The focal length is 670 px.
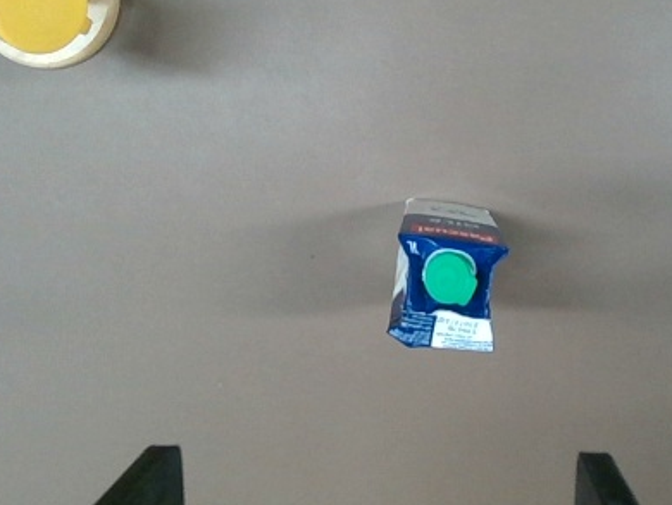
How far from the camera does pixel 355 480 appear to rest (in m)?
0.664

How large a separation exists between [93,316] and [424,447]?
34.0cm

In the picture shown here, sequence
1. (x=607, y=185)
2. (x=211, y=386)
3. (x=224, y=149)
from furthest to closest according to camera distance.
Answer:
(x=211, y=386) → (x=224, y=149) → (x=607, y=185)

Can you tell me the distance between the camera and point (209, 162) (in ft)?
2.048

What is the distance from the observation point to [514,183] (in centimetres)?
58.9

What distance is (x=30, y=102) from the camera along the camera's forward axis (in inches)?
25.01

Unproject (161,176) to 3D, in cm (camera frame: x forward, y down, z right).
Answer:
(63.2, -7.0, -15.7)

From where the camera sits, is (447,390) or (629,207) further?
(447,390)

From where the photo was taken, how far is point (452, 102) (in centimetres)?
58.4

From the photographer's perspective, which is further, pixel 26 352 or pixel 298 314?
pixel 26 352

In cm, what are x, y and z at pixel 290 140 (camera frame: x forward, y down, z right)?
(61.0, -10.1, -4.0)

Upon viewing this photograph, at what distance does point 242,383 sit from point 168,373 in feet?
0.236

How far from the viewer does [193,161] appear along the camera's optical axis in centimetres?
62.6

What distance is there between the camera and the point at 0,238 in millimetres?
663

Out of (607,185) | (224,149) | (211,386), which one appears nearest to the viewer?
(607,185)

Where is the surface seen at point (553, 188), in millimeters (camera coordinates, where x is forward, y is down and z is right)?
(585, -58, 198)

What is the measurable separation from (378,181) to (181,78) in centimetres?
19.7

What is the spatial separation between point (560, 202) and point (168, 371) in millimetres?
405

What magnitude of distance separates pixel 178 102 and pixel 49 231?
0.174 metres

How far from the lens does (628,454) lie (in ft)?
2.038

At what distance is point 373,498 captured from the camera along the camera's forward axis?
0.666m

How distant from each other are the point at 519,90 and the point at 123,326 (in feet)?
1.411

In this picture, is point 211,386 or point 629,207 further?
point 211,386
